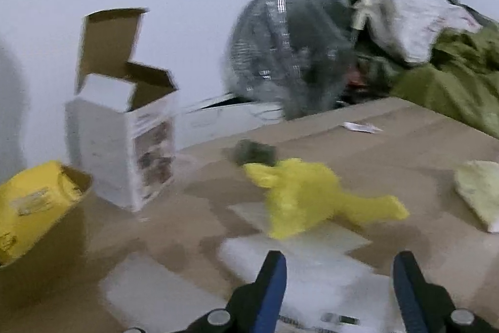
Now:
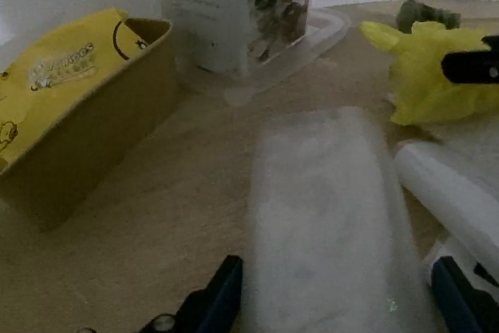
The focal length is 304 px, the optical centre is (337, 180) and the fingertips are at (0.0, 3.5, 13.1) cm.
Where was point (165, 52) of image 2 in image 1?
[91, 195]
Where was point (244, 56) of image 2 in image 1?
[136, 197]
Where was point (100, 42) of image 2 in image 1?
[51, 186]
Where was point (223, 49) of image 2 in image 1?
[123, 192]
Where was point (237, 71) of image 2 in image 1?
[133, 206]
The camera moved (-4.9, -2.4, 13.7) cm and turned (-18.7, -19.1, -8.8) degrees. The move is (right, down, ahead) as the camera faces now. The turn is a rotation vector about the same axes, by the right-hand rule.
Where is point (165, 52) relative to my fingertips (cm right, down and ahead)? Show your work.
Match in image 1: (91, 195)
Lens distortion: too large to triangulate
Estimated depth ≈ 15.6 cm
Right of the camera ≈ -10.8 cm
Down from the camera ≈ -8.0 cm
From the fingertips = (right, down, depth) - fingertips = (-10.8, -8.0, 15.6) - (0.0, 3.5, 13.1) = (-10.8, -11.5, 2.5) cm
Between the fingers? no
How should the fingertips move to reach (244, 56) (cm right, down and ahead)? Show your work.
Match in image 1: (136, 197)
Lens distortion: too large to triangulate
Estimated depth ≈ 19.3 cm
Right of the camera ≈ -6.5 cm
Down from the camera ≈ -8.6 cm
From the fingertips = (right, down, depth) - fingertips = (-6.5, -8.6, 19.3) - (0.0, 3.5, 13.1) = (-6.5, -12.1, 6.2) cm
Between the fingers? no
